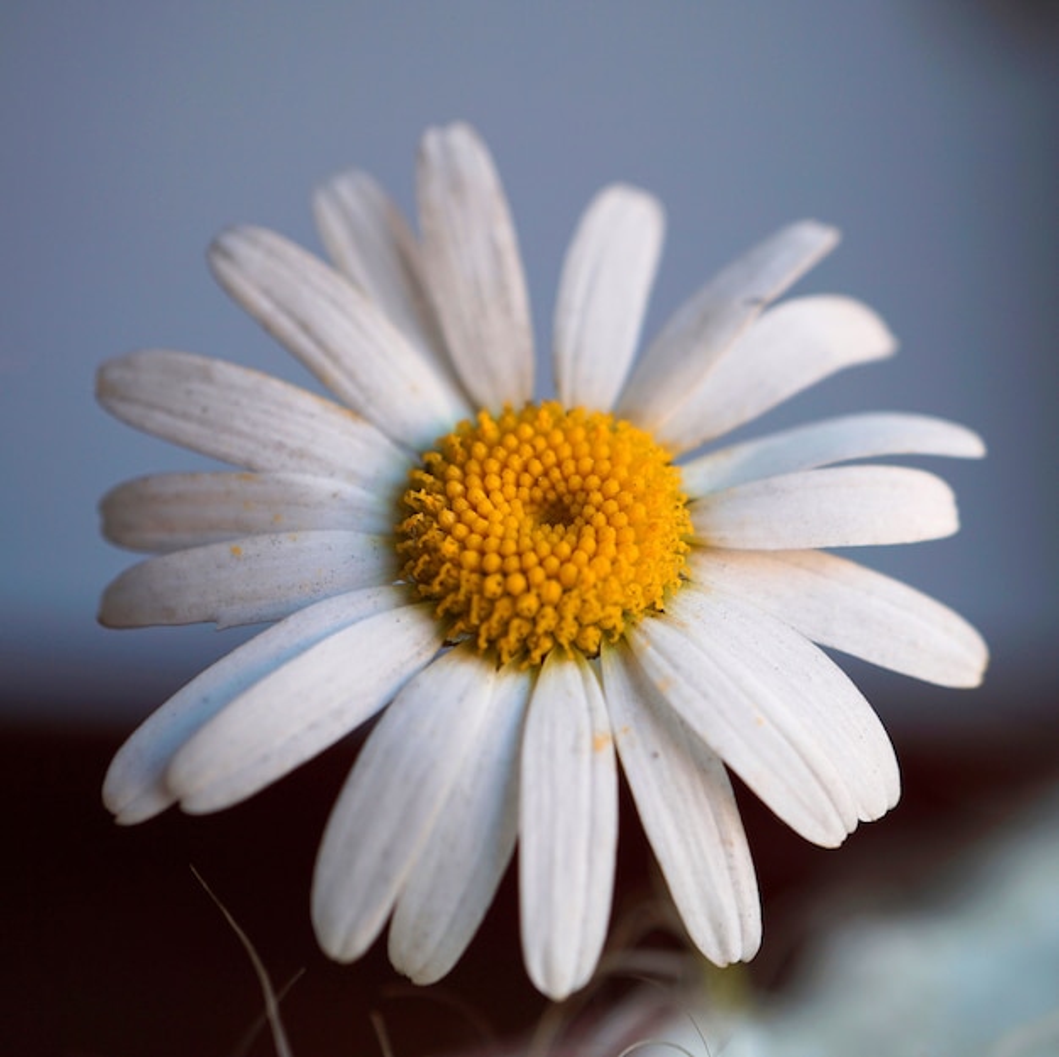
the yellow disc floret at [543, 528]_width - 1.7 cm.
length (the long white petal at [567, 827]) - 1.7 cm.
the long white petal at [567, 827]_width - 0.5 cm.
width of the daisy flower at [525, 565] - 5.2 cm.
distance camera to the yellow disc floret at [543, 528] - 10.9 cm.
